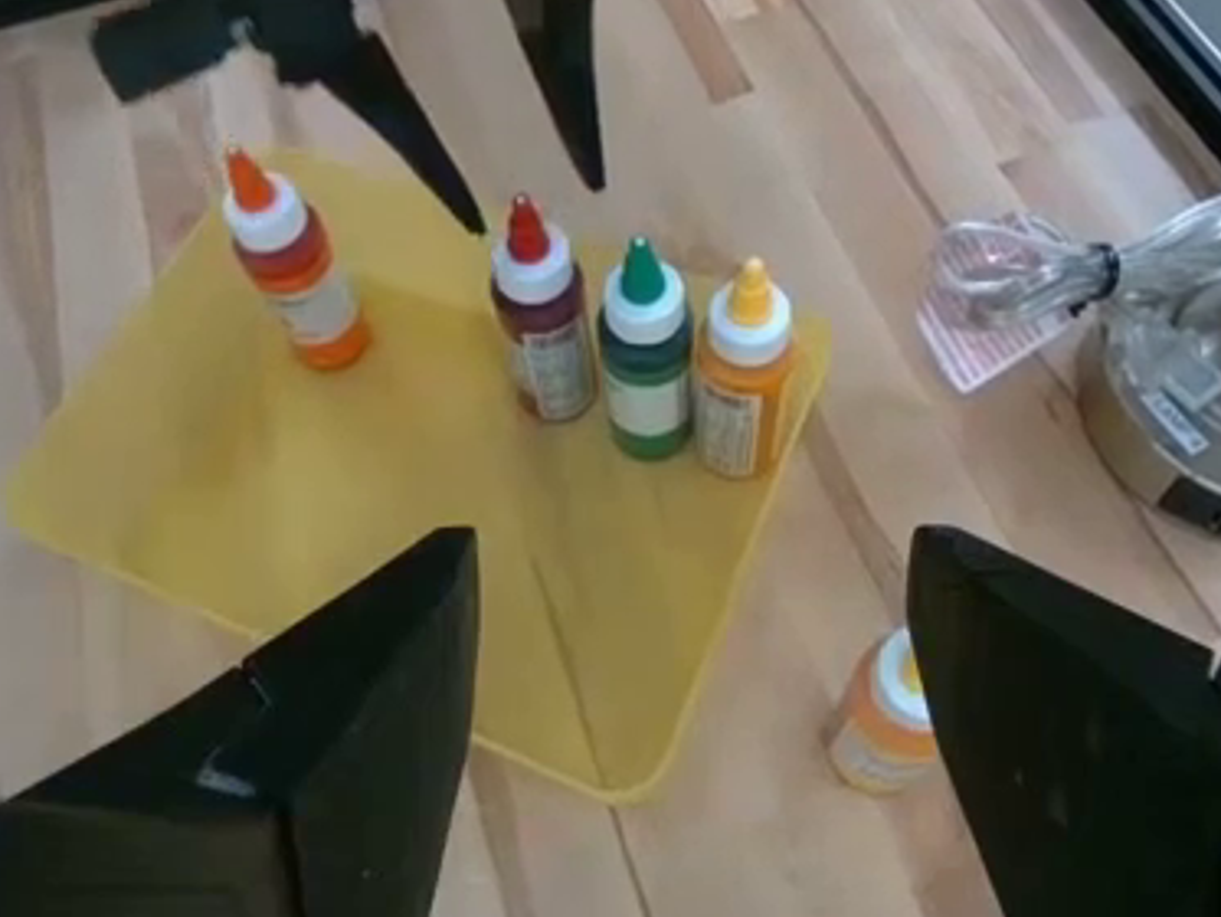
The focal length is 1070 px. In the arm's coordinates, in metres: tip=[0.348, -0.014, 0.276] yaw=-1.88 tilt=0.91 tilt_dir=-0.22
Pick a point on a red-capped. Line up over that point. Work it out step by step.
Red-capped: at (535, 312)
Spot straight below the gripper: (745, 907)
Offset right in the picture ≈ -0.062 m
Offset up in the picture ≈ 0.185 m
Picture right, in the arm's axes = (cos(yaw), sin(yaw)) = (cos(-1.88), sin(-1.88)) = (-0.304, -0.953)
Picture up, in the arm's axes = (-sin(yaw), cos(yaw)) = (0.953, -0.304)
Move = offset right × picture right + offset up × picture up = -0.062 × (-0.304, -0.953) + 0.185 × (0.953, -0.304) = (0.195, 0.003) m
Target = tip + move = (0.348, -0.014) + (0.195, 0.003) = (0.543, -0.011) m
Distance to move = √(0.195² + 0.003²) = 0.195 m
Lined up to begin with (within 0.02 m)? 0.195 ≥ 0.02, so no
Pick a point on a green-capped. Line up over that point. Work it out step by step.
Green-capped: at (646, 348)
Spot straight below the gripper: (745, 907)
Offset right in the picture ≈ -0.023 m
Offset up in the picture ≈ 0.166 m
Picture right, in the arm's axes = (cos(yaw), sin(yaw)) = (cos(-1.88), sin(-1.88)) = (-0.304, -0.953)
Picture up, in the arm's axes = (-sin(yaw), cos(yaw)) = (0.953, -0.304)
Move = offset right × picture right + offset up × picture up = -0.023 × (-0.304, -0.953) + 0.166 × (0.953, -0.304) = (0.165, -0.029) m
Target = tip + move = (0.348, -0.014) + (0.165, -0.029) = (0.513, -0.043) m
Distance to move = √(0.165² + (-0.029)²) = 0.168 m
Lined up to begin with (within 0.02 m)? 0.168 ≥ 0.02, so no
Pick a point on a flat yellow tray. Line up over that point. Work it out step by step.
Flat yellow tray: at (322, 486)
Spot straight below the gripper: (745, 907)
Offset right in the picture ≈ -0.163 m
Offset up in the picture ≈ 0.159 m
Picture right, in the arm's axes = (cos(yaw), sin(yaw)) = (cos(-1.88), sin(-1.88)) = (-0.304, -0.953)
Picture up, in the arm's axes = (-sin(yaw), cos(yaw)) = (0.953, -0.304)
Move = offset right × picture right + offset up × picture up = -0.163 × (-0.304, -0.953) + 0.159 × (0.953, -0.304) = (0.201, 0.107) m
Target = tip + move = (0.348, -0.014) + (0.201, 0.107) = (0.549, 0.093) m
Distance to move = √(0.201² + 0.107²) = 0.228 m
Lined up to begin with (within 0.02 m)? 0.228 ≥ 0.02, so no
